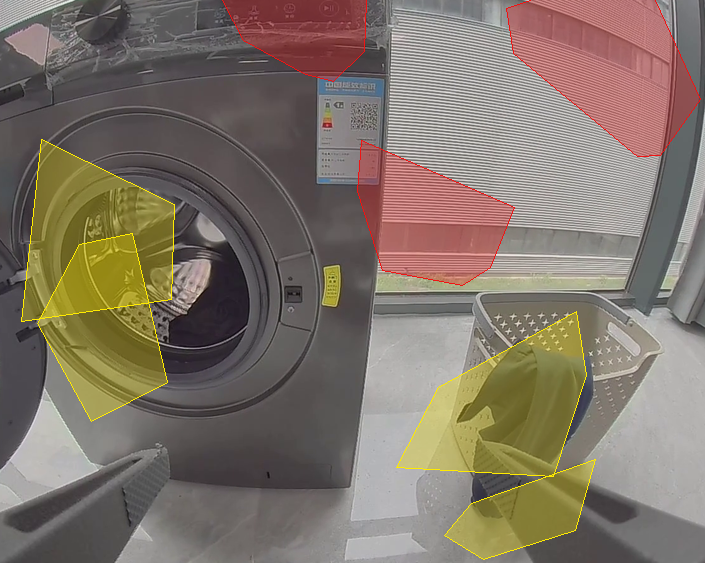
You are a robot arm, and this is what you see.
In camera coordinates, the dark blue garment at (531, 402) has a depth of 45.4 centimeters.
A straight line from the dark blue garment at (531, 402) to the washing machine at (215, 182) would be 52.9 centimeters long.
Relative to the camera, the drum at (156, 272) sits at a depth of 59.7 centimeters.
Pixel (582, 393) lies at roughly 44.8 centimeters from the camera.
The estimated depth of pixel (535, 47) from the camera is 97.7 centimeters.
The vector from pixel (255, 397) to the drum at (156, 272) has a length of 34.6 centimeters.
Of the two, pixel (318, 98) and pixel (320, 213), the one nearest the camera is pixel (318, 98).
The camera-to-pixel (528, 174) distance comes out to 119.2 centimeters.
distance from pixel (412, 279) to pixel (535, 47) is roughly 102.5 centimeters
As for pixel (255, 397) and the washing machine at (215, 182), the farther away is pixel (255, 397).
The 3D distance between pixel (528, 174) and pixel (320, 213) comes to 117.0 centimeters.
